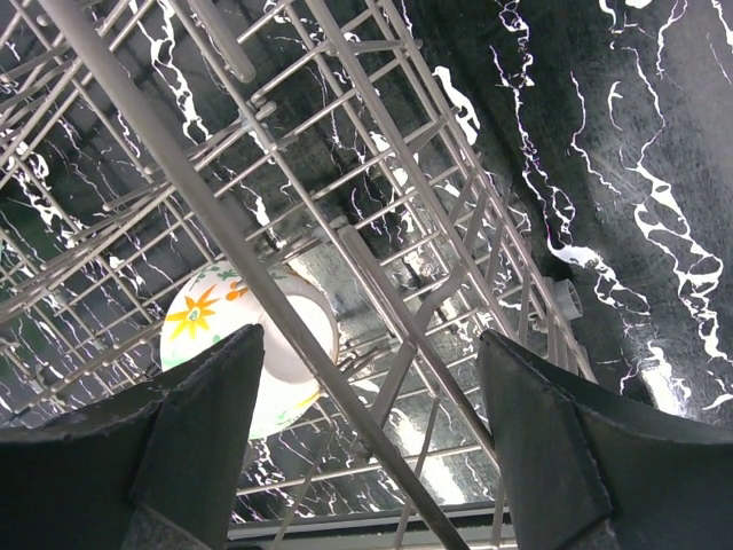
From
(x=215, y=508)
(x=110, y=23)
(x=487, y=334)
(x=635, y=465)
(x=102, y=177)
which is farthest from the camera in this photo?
(x=102, y=177)

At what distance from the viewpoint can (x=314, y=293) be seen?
0.282 m

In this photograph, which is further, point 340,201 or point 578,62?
point 340,201

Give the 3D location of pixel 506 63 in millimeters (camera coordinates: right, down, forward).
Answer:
(81, -129, 265)

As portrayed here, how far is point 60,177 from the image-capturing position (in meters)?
0.415

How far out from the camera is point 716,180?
0.261m

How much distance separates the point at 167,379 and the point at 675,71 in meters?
0.290

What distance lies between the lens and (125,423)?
7.1 cm

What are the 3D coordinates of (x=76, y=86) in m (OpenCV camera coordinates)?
(-0.239, -0.157, 0.359)

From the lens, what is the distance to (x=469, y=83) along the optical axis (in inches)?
10.87

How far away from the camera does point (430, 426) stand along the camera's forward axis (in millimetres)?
418

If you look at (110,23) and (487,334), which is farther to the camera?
(110,23)

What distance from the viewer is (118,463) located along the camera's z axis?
0.065m

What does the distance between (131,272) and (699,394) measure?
50.9 centimetres

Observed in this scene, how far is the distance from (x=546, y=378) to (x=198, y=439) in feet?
0.250

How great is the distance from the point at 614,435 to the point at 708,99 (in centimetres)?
26.3

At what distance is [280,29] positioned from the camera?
11.57 inches
